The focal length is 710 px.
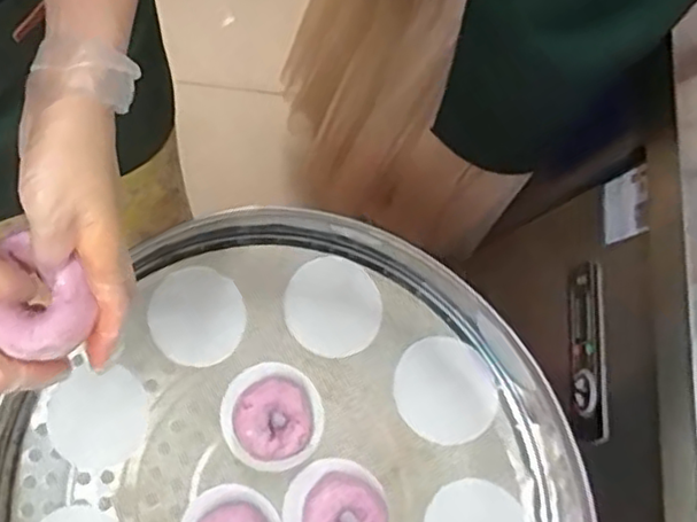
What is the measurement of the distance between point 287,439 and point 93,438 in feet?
0.609

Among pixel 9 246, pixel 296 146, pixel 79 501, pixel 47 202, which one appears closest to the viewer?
pixel 47 202

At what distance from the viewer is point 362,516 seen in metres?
0.684

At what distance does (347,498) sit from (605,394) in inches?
10.45

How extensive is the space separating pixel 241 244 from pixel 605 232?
357mm

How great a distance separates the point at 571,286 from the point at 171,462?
446 mm

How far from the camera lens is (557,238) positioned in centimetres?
82.6

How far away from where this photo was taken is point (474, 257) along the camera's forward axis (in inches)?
36.18

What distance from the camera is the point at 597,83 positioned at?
0.666m

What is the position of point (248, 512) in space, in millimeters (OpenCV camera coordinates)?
(-95, 219, 669)

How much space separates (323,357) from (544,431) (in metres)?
0.208

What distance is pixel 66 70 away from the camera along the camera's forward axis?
0.336 m

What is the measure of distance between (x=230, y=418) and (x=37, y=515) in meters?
0.199

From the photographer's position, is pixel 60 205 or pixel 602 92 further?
pixel 602 92

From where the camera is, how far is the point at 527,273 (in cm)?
85.9

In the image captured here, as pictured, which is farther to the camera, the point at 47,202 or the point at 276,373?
the point at 276,373

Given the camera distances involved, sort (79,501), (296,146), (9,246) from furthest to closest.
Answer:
(296,146), (79,501), (9,246)

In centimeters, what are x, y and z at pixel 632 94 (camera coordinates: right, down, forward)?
(24.0, -15.0, 66.2)

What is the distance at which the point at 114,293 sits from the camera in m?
0.383

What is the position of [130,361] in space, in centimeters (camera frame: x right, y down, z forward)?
(-21.5, 9.7, 68.8)

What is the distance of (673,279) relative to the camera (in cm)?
61.8

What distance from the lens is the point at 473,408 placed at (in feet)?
2.426
